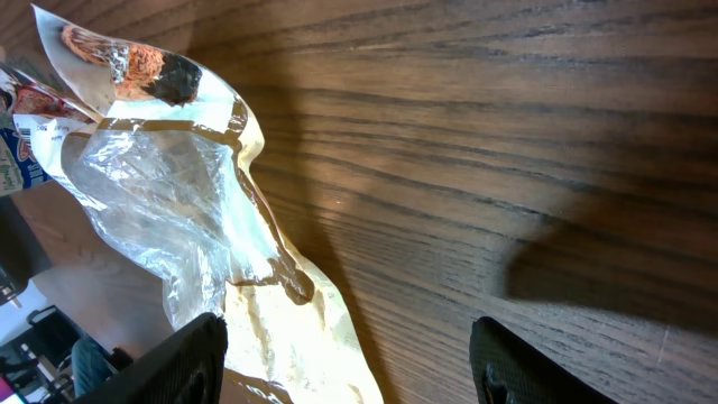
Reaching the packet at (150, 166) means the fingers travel 0.069 m to the left, 0.031 m up and 0.043 m forward.
